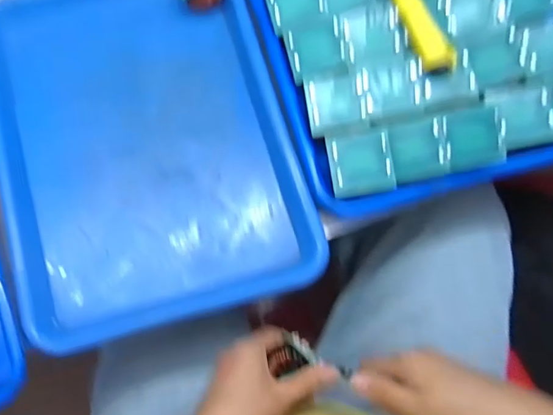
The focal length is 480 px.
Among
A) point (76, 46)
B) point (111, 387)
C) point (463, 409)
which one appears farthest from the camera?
point (111, 387)

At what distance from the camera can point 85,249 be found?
0.397m

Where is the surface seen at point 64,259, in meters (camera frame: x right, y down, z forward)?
(-0.181, 0.044, 0.391)

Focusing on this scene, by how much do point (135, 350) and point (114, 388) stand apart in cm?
4.4

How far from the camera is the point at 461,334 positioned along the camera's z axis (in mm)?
486

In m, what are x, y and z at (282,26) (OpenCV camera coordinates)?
(0.004, -0.153, 0.409)

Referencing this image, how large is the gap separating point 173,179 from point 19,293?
15.8 centimetres

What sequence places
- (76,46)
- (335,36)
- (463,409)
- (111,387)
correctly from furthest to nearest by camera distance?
(111,387) > (76,46) > (335,36) > (463,409)

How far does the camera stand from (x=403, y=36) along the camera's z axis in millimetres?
408

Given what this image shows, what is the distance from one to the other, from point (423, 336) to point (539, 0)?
0.319 metres

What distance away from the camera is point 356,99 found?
39.6 cm

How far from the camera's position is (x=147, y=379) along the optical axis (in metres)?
0.498

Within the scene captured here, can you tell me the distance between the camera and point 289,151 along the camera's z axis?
40.3 cm

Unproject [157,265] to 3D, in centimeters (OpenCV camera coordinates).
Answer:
(-10.2, 5.0, 39.8)

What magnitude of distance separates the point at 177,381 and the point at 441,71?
0.388m

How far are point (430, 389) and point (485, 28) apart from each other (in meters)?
0.290

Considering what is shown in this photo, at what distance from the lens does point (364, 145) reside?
1.281ft

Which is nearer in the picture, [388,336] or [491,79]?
[491,79]

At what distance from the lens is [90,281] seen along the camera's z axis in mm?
389

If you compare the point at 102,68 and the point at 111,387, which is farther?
the point at 111,387

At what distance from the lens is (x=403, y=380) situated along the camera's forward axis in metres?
0.361

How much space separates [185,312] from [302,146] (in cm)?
16.9

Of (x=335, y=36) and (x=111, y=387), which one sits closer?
(x=335, y=36)
